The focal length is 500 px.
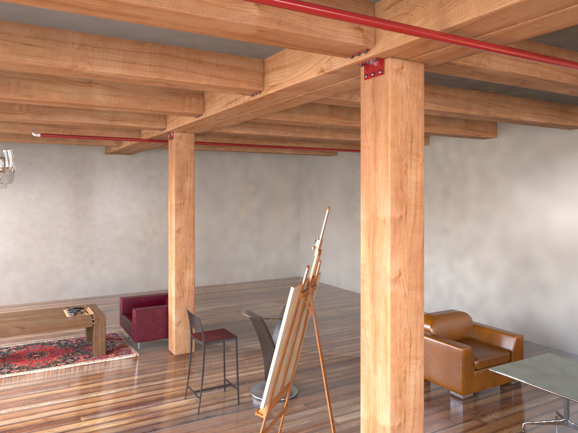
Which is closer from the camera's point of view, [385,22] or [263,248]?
[385,22]

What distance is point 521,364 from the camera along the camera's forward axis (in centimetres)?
490

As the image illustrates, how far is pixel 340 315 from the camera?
30.0 feet

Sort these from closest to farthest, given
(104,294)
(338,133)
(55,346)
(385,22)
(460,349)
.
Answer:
(385,22) → (460,349) → (55,346) → (338,133) → (104,294)

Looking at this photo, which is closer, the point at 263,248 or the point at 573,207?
the point at 573,207

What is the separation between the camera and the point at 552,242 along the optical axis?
722cm

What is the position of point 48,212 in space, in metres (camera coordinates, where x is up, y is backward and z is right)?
(-0.39, -10.33, -4.96)

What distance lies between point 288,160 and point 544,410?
29.6ft

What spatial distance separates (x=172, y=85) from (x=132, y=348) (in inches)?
178

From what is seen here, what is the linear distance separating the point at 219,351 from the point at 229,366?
0.65m

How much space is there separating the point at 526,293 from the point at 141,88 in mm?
6235

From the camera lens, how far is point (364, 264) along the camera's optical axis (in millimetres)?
3276

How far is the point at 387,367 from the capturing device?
3.09 m

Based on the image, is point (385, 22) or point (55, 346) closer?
point (385, 22)

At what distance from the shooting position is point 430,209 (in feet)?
30.4

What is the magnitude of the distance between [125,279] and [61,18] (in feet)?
28.5

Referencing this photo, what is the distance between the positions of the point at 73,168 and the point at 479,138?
804 centimetres

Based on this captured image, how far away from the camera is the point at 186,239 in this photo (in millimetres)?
6967

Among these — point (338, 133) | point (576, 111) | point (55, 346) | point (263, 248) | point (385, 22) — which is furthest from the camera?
point (263, 248)

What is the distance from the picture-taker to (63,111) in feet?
20.3

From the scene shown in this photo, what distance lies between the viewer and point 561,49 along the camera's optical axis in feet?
12.9

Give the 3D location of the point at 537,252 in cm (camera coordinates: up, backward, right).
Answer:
(-88, -743, 368)

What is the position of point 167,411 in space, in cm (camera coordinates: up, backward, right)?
(-224, -512, -125)
